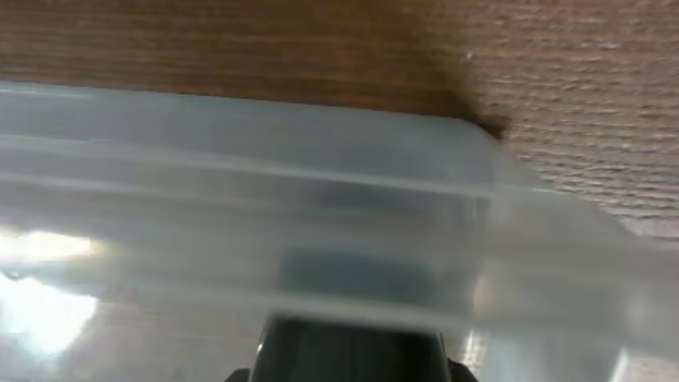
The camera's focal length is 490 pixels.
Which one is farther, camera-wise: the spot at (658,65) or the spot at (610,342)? The spot at (610,342)
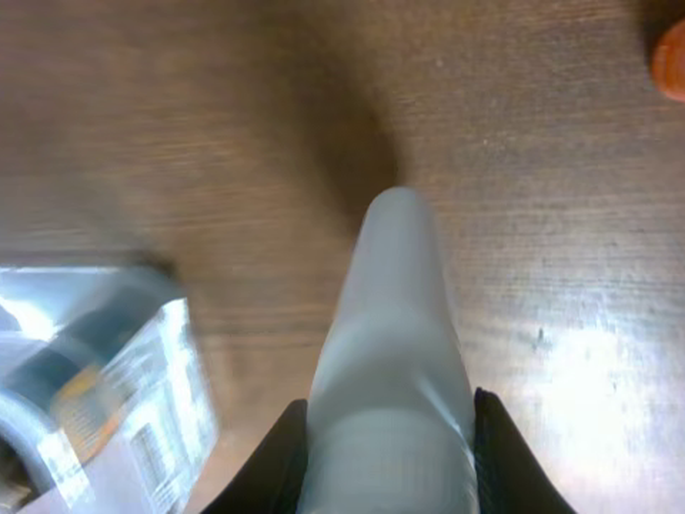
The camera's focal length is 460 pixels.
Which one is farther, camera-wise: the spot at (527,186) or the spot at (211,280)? The spot at (211,280)
